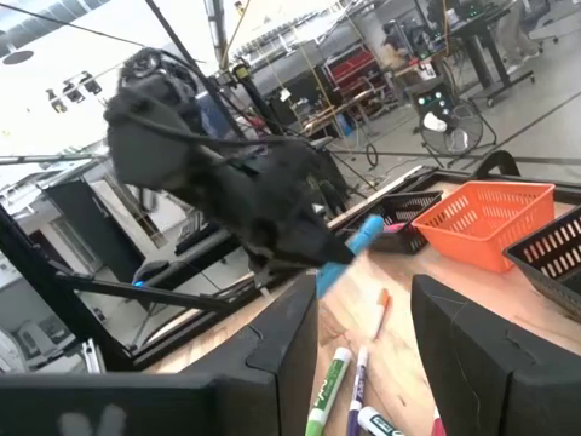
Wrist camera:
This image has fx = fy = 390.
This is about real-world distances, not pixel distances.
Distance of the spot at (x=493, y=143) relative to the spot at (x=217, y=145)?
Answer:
It's about 344.0 centimeters.
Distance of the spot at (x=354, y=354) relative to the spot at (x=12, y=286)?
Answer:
It's about 331.6 centimeters.
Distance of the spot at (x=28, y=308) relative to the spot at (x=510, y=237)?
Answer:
It's about 349.7 centimeters.
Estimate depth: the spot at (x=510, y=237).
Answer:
39.1 centimeters, roughly.
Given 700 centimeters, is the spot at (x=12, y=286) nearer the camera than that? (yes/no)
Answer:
Yes
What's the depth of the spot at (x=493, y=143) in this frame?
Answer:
About 319.7 centimeters.
